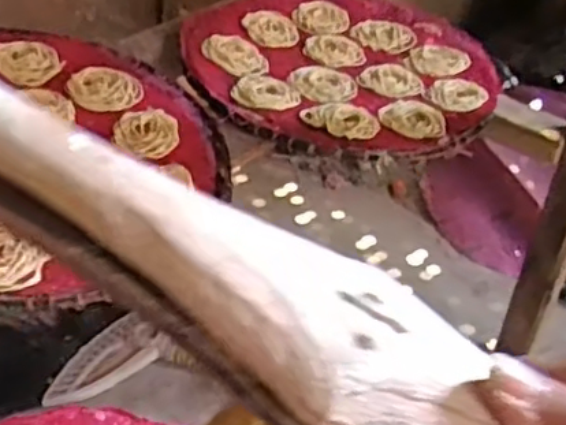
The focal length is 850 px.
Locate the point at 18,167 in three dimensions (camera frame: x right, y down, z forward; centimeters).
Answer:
(-7.9, -1.4, 25.0)

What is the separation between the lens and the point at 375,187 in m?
1.448

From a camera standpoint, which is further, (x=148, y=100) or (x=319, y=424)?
(x=148, y=100)

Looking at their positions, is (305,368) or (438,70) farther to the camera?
(438,70)

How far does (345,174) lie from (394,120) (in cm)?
57.5

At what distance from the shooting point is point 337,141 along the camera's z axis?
2.752 ft

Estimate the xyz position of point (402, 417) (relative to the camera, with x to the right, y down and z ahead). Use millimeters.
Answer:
(37, 63, 258)

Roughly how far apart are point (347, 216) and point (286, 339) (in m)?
1.126

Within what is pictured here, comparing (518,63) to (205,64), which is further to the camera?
(518,63)

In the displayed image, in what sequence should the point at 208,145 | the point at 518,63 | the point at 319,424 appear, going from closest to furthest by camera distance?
the point at 319,424 → the point at 208,145 → the point at 518,63

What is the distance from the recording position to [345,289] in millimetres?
273

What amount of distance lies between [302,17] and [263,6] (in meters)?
0.055

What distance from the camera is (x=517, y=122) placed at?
953 mm

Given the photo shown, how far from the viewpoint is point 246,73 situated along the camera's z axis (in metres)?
0.927

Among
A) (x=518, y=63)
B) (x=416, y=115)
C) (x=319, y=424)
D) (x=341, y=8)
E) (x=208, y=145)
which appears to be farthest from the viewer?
(x=518, y=63)

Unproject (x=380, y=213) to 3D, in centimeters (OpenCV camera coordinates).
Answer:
(15.9, 0.3, 139.3)

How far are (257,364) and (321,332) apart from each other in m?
0.022

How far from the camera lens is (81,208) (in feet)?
0.831

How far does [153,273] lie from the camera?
25.5 centimetres

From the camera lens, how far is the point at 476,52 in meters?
1.014

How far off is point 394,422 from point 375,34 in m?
0.829

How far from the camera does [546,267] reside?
3.351 ft

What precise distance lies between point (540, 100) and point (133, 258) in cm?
121.9
